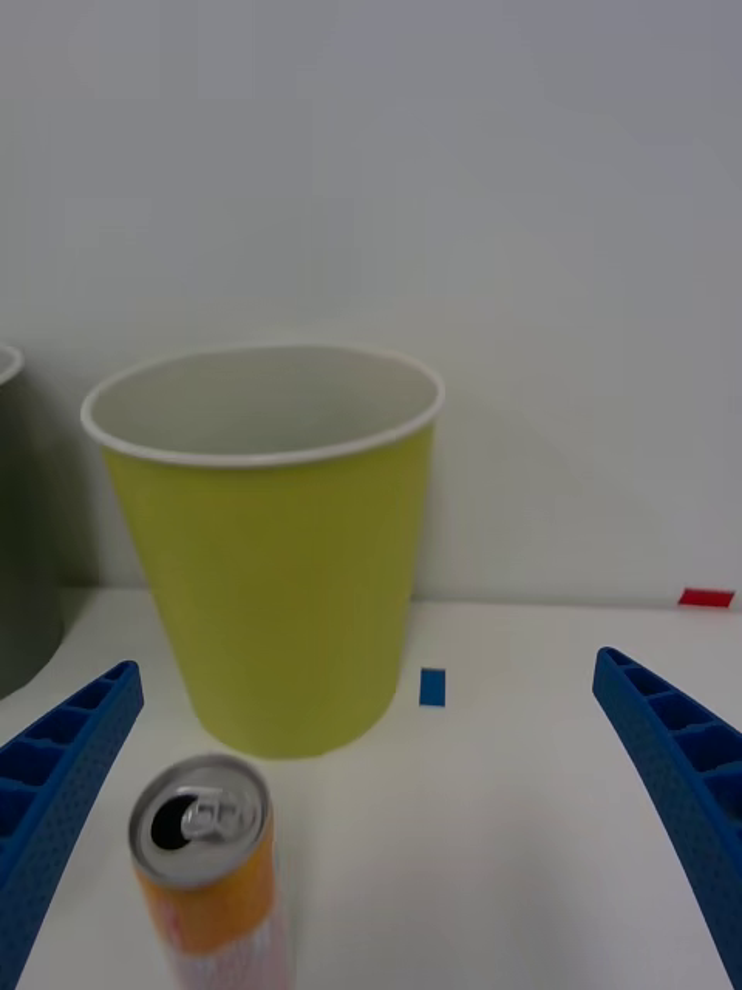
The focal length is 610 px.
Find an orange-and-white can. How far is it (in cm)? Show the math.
Pixel: (201, 851)
Endpoints: (142, 883), (274, 869)
Size in pixels = sqrt((274 - 142)^2 + (883 - 869)^2) = 133 px
True size ≈ 4.8 cm
Depth = focal length * true size / size in pixels = 610 * 4.8 / 133 = 22.0 cm
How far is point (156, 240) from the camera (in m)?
0.413
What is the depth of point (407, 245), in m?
0.406
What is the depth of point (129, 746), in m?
0.409
